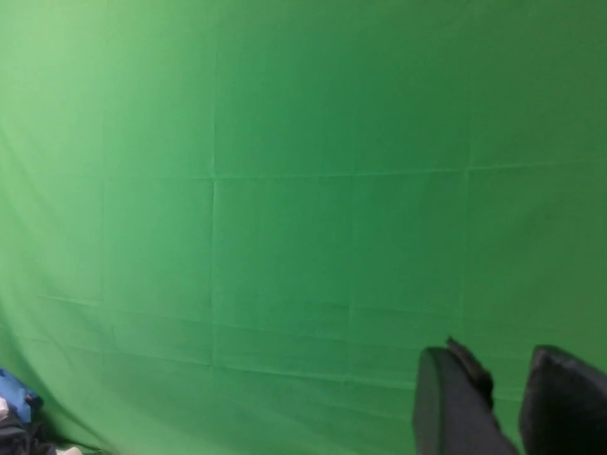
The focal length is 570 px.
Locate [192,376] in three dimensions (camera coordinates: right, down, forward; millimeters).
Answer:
(-150, 202, 768)

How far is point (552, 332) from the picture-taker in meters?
0.60

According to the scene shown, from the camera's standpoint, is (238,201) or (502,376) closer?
(502,376)

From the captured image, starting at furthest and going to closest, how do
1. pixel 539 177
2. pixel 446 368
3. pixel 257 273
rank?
pixel 257 273, pixel 539 177, pixel 446 368

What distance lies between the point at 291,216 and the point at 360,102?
0.16m

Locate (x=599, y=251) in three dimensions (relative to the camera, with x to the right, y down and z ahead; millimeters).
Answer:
(293, 24, 583)

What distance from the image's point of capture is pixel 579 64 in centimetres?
58.6

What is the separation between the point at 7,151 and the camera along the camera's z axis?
906mm

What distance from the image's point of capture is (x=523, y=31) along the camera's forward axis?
605mm

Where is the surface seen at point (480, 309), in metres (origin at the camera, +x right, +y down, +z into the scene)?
(0.191, 0.089, 0.628)

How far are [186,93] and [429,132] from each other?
13.02 inches

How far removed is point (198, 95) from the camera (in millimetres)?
762

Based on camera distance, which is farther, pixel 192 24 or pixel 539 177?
pixel 192 24

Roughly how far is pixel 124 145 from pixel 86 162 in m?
0.07

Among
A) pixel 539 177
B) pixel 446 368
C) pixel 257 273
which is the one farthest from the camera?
pixel 257 273

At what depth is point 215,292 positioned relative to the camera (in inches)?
29.73

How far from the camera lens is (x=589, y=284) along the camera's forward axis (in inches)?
23.09

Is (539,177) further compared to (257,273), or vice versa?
(257,273)

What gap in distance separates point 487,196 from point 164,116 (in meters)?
0.44

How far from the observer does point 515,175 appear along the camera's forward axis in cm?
61.1

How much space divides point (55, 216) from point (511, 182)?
648mm

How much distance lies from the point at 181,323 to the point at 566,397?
28.39 inches

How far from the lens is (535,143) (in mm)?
603
